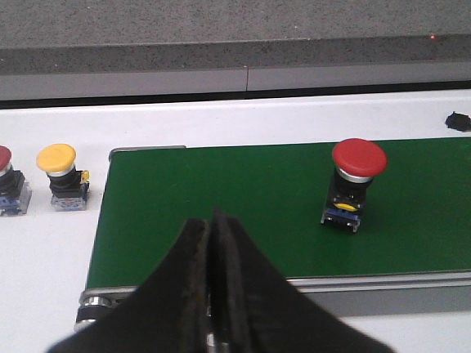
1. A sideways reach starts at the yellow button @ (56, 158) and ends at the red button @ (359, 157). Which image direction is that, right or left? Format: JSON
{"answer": "right"}
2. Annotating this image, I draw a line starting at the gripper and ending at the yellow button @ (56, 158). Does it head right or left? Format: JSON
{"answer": "left"}
